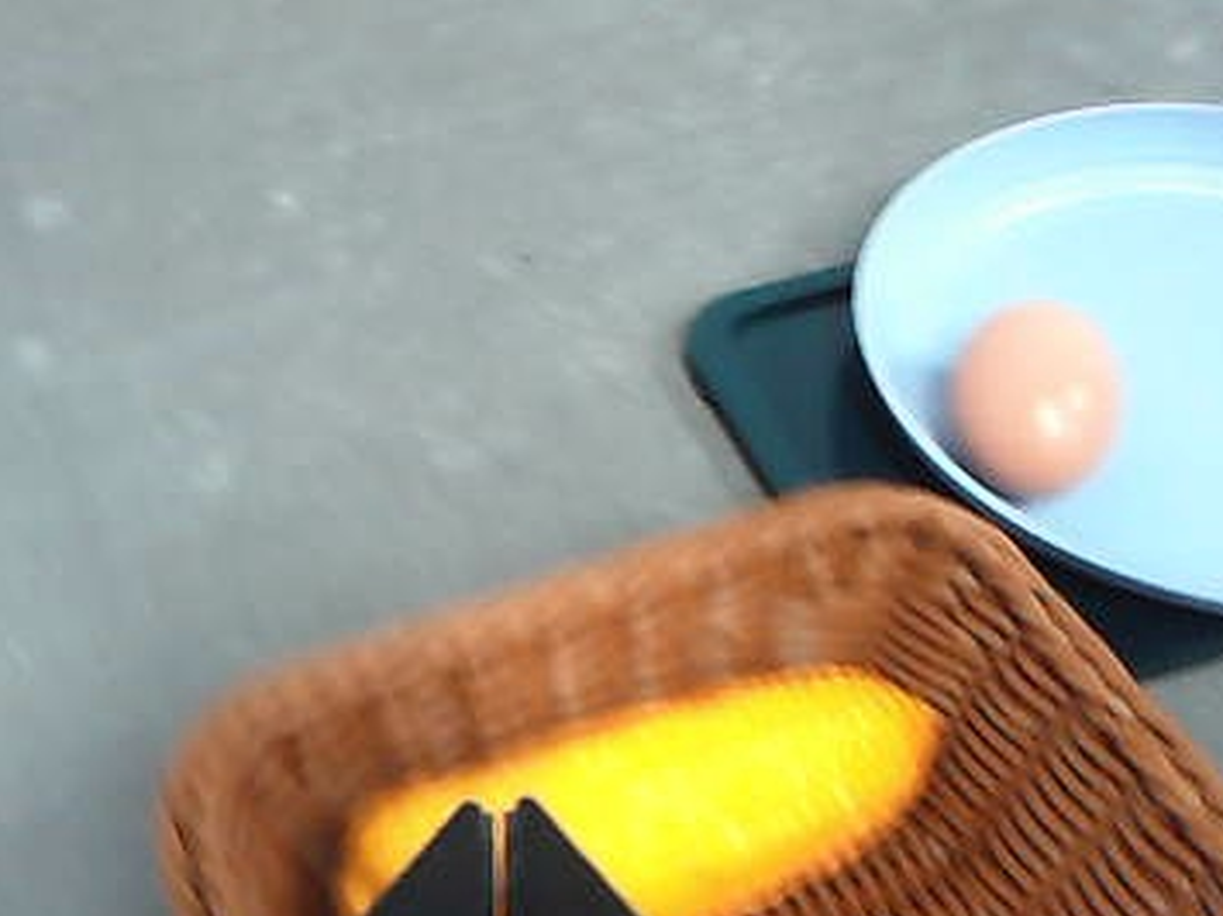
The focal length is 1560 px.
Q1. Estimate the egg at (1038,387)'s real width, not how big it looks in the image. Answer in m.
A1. 0.05

